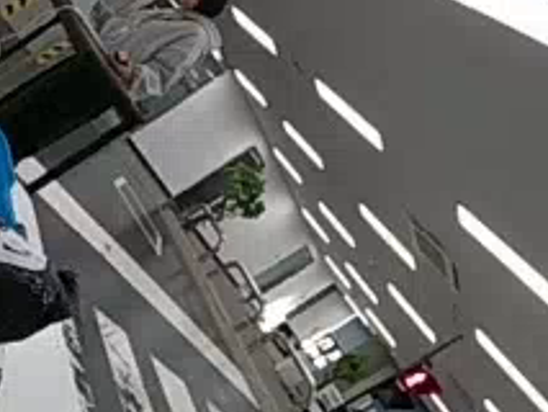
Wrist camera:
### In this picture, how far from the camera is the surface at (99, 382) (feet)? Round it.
about 9 feet

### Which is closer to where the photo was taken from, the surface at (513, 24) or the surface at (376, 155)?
the surface at (513, 24)

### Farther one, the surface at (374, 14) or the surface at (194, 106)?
the surface at (194, 106)

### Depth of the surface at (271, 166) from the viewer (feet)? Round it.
about 28 feet

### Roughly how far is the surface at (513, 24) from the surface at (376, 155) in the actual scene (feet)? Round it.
about 11 feet

